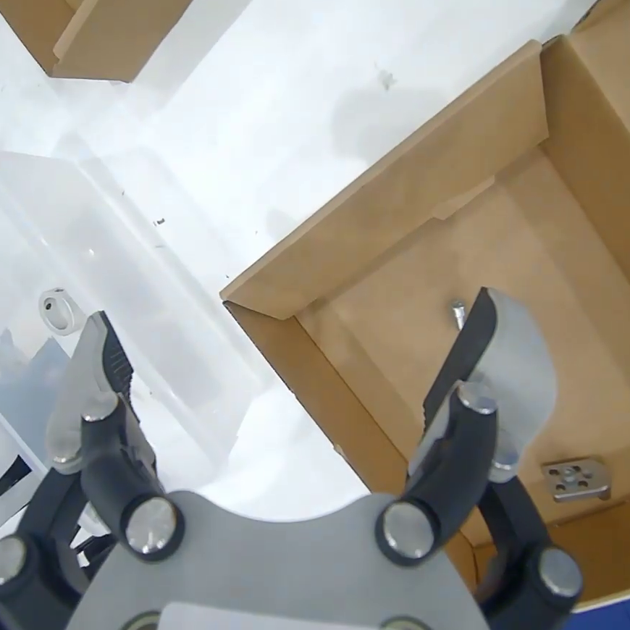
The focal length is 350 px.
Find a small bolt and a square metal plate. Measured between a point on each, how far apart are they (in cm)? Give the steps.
Small bolt: pixel (456, 311), depth ≈ 24.3 cm
Square metal plate: pixel (576, 481), depth ≈ 24.0 cm
Gap in the image plane ≈ 15.2 cm
Depth gap = 24.3 - 24.0 = 0.3 cm
Total distance = √(gap in the image plane² + depth gap²) = √(15.2² + 0.3²) = 15.2 cm
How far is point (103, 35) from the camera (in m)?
0.215
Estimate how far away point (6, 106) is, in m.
0.312
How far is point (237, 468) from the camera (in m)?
0.362
